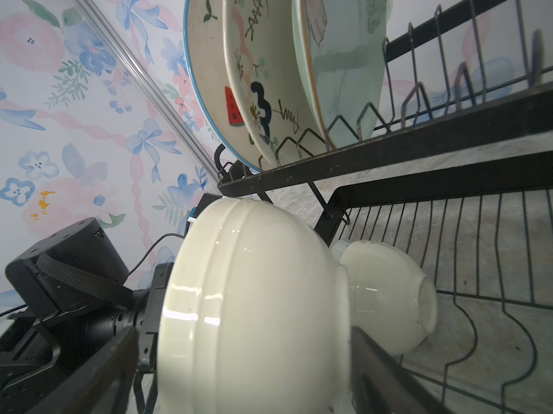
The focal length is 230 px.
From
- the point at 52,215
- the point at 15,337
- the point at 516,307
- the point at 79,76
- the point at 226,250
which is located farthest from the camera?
the point at 79,76

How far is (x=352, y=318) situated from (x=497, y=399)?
0.235 meters

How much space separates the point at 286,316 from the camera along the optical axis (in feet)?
0.280

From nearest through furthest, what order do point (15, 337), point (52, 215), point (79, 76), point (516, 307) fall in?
point (15, 337), point (516, 307), point (52, 215), point (79, 76)

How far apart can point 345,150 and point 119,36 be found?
0.878 metres

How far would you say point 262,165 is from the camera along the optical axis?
0.217 meters

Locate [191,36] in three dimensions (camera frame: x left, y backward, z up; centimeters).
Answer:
(6.8, -17.8, 12.8)

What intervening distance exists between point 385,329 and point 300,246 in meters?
0.175

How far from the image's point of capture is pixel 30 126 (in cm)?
48.7

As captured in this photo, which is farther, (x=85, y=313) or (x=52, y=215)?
(x=52, y=215)

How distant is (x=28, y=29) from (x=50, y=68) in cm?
9.6

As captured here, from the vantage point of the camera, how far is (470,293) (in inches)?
11.79

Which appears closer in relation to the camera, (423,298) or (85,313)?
(85,313)

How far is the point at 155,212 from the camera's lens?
708 mm

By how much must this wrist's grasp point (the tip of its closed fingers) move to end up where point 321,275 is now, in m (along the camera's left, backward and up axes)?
(-0.034, -0.007, 0.024)

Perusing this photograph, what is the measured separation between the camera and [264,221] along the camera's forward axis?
10.3 cm

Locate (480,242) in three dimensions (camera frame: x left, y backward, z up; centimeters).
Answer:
(-25.1, -33.6, -4.1)

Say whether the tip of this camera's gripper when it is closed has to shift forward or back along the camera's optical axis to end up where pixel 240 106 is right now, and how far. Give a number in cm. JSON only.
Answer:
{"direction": "forward", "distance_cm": 6.4}

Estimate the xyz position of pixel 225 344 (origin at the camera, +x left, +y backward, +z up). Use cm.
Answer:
(1.8, -7.7, -4.4)

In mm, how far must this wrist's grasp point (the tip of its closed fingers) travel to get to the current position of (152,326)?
83

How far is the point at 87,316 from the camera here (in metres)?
0.176

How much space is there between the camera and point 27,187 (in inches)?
18.42

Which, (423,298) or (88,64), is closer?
(423,298)

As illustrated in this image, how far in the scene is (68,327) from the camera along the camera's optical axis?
16.9cm

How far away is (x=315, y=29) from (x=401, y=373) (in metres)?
0.189

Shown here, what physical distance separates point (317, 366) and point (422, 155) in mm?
110

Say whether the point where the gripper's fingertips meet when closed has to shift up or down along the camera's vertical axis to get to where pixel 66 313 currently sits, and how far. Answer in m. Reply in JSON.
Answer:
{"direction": "down", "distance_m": 0.028}
